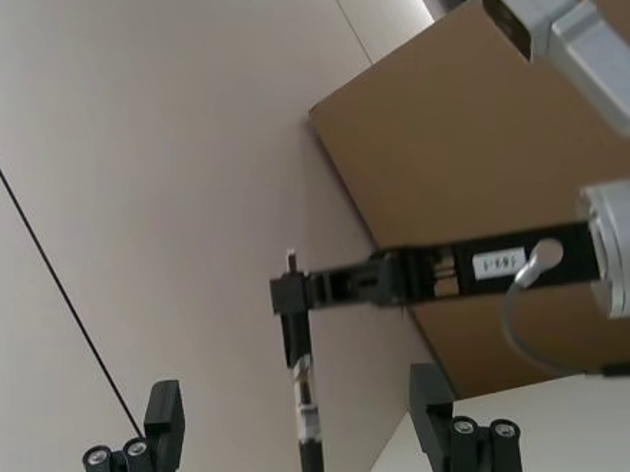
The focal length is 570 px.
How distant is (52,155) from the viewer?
1.867 ft

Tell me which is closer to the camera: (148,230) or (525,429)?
(148,230)

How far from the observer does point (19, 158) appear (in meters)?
0.538

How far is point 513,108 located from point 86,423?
693mm

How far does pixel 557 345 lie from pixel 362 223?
363 millimetres

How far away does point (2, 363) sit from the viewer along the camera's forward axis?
0.467 metres

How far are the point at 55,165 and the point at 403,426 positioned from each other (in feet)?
2.043

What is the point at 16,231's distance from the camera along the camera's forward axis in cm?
51.6

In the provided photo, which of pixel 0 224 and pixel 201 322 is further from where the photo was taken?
pixel 201 322

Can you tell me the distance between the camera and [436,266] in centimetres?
25.7

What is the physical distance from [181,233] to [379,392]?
0.403m

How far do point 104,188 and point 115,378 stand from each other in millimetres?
205

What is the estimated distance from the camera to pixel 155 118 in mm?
699

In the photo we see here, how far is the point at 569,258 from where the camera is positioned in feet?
0.803

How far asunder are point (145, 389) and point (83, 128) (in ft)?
0.958

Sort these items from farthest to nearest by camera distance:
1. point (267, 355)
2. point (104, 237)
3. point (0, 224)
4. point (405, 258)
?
point (267, 355) → point (104, 237) → point (0, 224) → point (405, 258)

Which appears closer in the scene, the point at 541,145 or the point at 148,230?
the point at 148,230

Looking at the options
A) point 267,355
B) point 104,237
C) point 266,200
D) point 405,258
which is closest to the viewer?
point 405,258

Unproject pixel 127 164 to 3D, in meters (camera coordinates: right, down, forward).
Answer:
(-0.220, -0.084, 0.643)

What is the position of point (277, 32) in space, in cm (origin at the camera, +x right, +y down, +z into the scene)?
(-6.9, -37.6, 102.0)

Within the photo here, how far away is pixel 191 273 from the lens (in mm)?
669

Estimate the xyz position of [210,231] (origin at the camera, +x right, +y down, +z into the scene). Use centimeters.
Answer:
(-13.4, -0.6, 71.6)

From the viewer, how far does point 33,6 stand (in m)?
0.606
